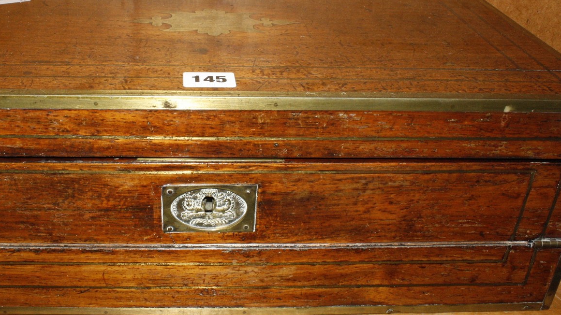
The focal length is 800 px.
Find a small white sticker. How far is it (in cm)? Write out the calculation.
Pixel: (208, 79)
Edges: (183, 78), (236, 81)
Span in pixels = √((236 - 183)² + (81 - 78)²) = 53 px
Actual span ≈ 3.8 cm
Distance from the camera = focal length · actual span / span in pixels = 800 · 3.8 / 53 = 57.4 cm
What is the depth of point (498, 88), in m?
0.568
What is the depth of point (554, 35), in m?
0.802
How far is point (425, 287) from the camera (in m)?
0.621
